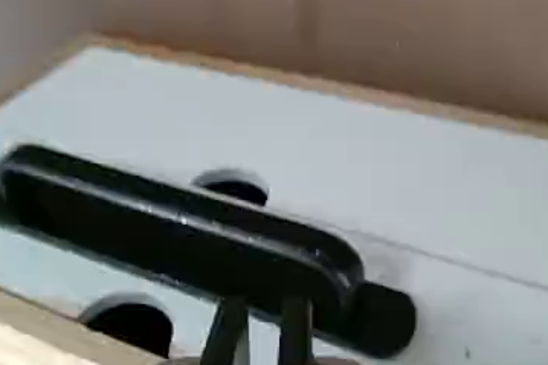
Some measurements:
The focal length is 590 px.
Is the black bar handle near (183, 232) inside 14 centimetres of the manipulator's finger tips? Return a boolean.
True
